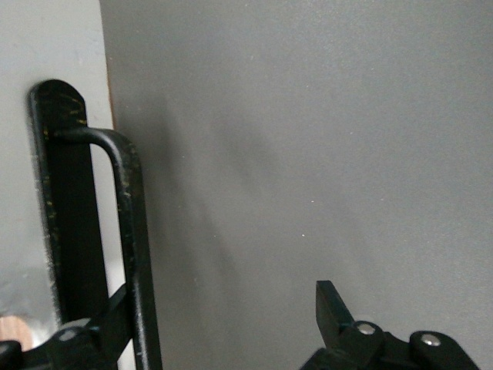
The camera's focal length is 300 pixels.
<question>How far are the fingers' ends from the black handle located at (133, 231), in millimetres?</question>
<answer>I'd put it at 68 millimetres.</answer>
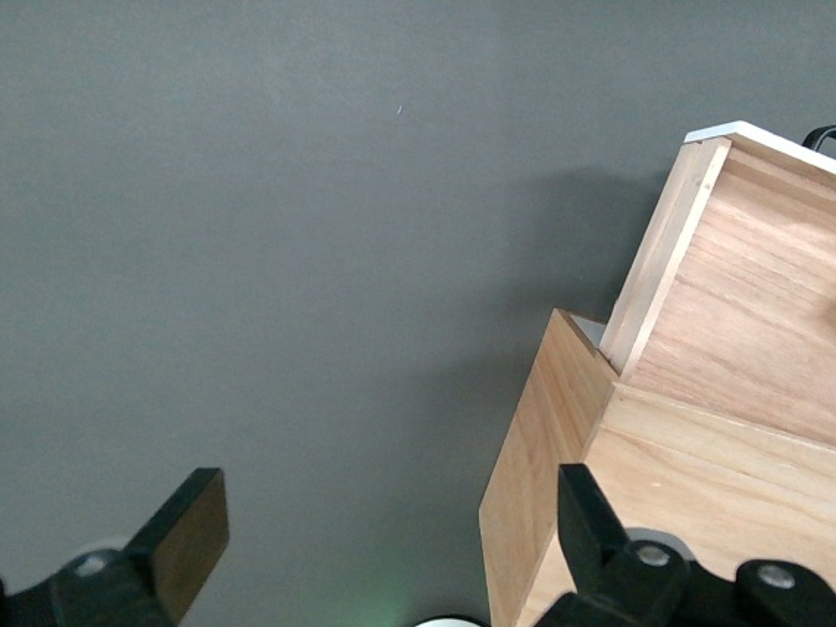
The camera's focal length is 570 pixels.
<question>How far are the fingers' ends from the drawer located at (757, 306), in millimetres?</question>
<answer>I'd put it at 429 millimetres.</answer>
